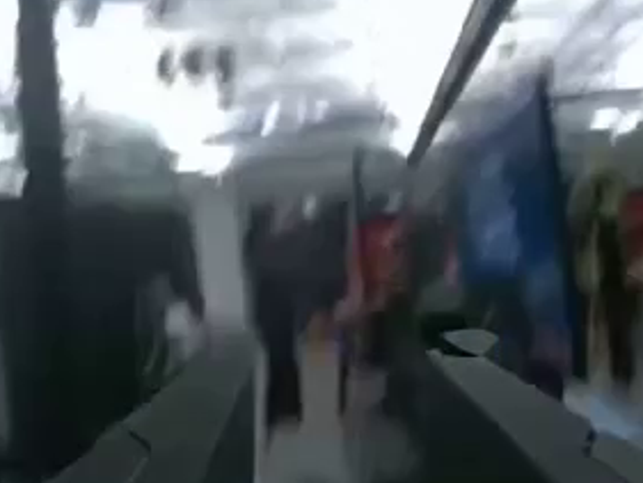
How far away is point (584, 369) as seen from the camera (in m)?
1.297

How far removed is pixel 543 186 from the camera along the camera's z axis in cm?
141.5

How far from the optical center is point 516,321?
57.09 inches

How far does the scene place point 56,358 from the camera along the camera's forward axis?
2.443 feet

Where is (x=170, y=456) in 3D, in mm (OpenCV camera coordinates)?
(-14, 19, 66)

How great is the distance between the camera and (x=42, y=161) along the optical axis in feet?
2.402

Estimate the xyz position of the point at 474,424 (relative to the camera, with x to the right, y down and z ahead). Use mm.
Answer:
(16, 20, 81)

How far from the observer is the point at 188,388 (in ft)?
0.274

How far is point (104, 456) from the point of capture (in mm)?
65

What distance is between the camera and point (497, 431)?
0.247ft

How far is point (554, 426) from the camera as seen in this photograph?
7.6 cm
